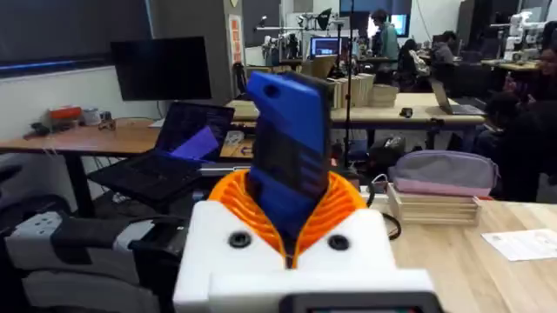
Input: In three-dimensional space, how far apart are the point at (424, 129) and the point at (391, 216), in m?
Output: 1.191 meters.
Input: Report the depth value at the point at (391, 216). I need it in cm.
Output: 78.1 centimeters.
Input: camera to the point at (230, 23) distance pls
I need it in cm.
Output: 262.4 centimeters.
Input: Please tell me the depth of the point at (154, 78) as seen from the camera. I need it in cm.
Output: 164.5 centimeters.
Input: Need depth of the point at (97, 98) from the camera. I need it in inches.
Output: 77.9 inches.
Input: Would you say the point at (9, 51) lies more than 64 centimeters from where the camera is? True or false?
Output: True.
